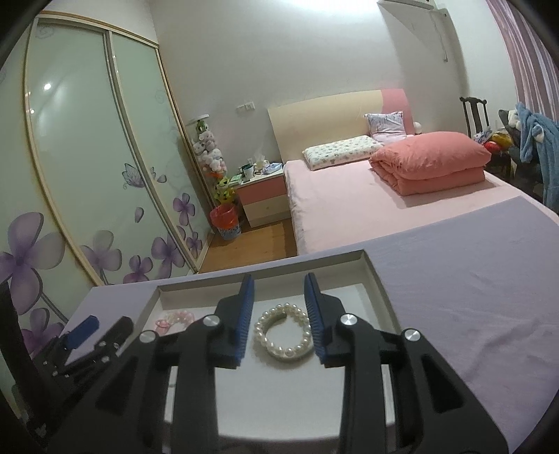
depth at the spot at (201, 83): 1707 mm
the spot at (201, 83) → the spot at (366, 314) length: 2327 mm
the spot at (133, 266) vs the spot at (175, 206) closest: The spot at (133, 266)
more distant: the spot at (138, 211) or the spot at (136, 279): The spot at (138, 211)
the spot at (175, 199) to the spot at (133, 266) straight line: 756 mm
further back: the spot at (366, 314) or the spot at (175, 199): The spot at (175, 199)
